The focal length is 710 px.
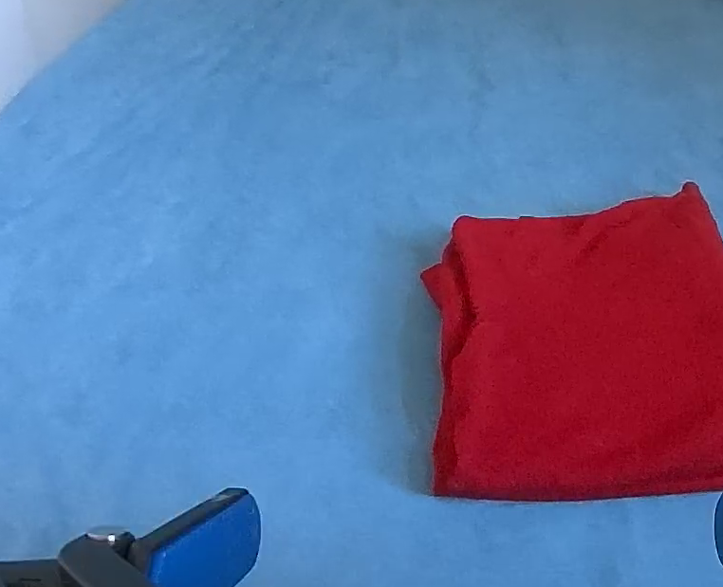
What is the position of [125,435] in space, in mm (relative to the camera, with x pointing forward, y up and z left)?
(461, -95, 165)

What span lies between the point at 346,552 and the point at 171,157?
1.756 feet

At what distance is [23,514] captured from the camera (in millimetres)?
416

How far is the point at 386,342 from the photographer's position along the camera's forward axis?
50.8 centimetres

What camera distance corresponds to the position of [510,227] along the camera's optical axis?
54.9 centimetres

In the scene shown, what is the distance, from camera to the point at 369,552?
1.242 feet

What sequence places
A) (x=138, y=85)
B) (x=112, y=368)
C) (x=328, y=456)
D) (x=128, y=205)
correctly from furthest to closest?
(x=138, y=85) → (x=128, y=205) → (x=112, y=368) → (x=328, y=456)

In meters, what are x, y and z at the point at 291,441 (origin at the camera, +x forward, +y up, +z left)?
(0.447, -0.094, 0.046)

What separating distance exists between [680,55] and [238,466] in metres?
0.81

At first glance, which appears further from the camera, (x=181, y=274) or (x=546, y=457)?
(x=181, y=274)

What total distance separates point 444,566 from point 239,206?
422mm

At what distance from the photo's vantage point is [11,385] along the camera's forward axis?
511mm

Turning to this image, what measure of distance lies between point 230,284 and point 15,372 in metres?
0.20

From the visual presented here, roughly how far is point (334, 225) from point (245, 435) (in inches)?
9.38

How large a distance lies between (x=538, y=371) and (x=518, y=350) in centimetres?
2.1

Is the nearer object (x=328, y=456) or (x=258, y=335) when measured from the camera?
(x=328, y=456)

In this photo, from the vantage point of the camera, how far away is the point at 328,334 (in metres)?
0.52

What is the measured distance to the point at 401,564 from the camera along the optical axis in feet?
1.21

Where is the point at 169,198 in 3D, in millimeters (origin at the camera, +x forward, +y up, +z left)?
(704, 97, 199)

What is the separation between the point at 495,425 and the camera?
1.366 feet

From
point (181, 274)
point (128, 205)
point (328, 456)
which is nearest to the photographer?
point (328, 456)

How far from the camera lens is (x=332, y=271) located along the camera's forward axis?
57.8 cm

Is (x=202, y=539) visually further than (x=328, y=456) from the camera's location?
No
